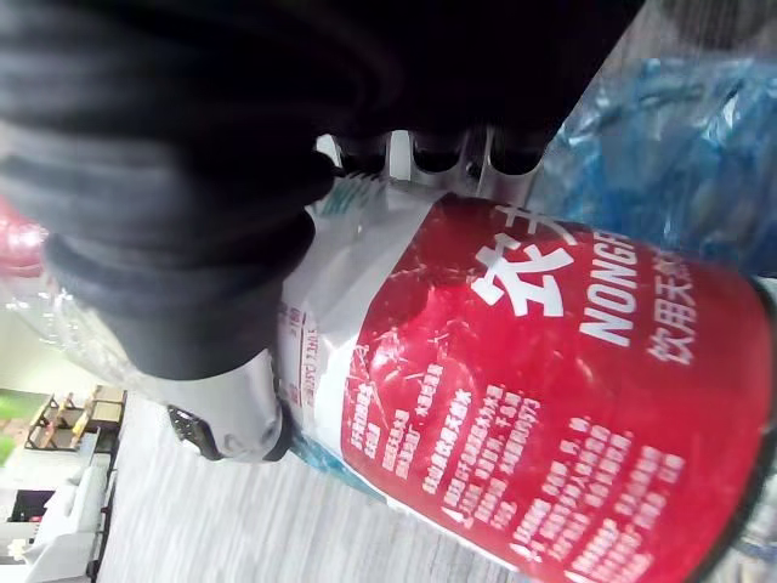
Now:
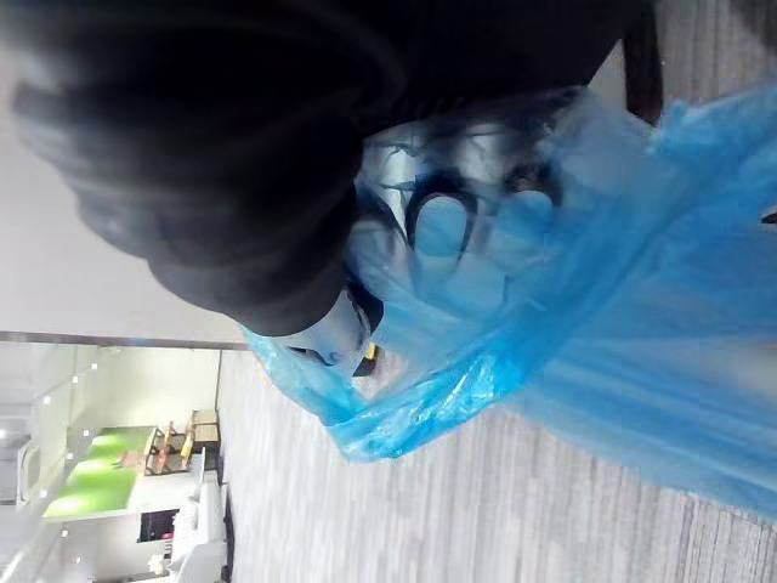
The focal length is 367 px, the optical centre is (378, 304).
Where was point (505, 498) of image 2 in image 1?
[336, 527]
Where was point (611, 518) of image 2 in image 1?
[423, 568]
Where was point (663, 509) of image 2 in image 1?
[474, 568]
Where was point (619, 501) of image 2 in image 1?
[435, 548]
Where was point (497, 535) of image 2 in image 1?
[319, 569]
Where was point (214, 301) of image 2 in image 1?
on the gripper
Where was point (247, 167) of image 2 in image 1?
on the gripper
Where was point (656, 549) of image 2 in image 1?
out of view
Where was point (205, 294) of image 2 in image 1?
on the gripper
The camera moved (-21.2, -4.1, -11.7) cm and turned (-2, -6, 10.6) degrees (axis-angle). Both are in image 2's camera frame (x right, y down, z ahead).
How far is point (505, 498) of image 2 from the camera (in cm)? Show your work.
In image 1: (336, 527)
Lens distortion: small
Without the rotation = (336, 527) rotated by (2, 6, -10.6) degrees = (414, 510)
Parallax in x = 414 - 505 = -91 px
Pixels from centre = 414 - 378 = 36 px
Depth = (focal length * move right - pixels from centre * move ahead) / parallax = (367 * (-21.2) - 36 * (-11.7)) / (-91) = (-7780.4 - (-421.2)) / (-91) = -7359.2 / (-91) = 80.9 cm
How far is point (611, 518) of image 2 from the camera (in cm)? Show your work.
In image 1: (423, 568)
Lens distortion: small
Without the rotation = (423, 568) rotated by (2, 6, -10.6) degrees = (508, 539)
Parallax in x = 508 - 611 = -103 px
Pixels from centre = 508 - 378 = 130 px
Depth = (focal length * move right - pixels from centre * move ahead) / parallax = (367 * (-21.2) - 130 * (-11.7)) / (-103) = (-7780.4 - (-1521)) / (-103) = -6259.4 / (-103) = 60.8 cm
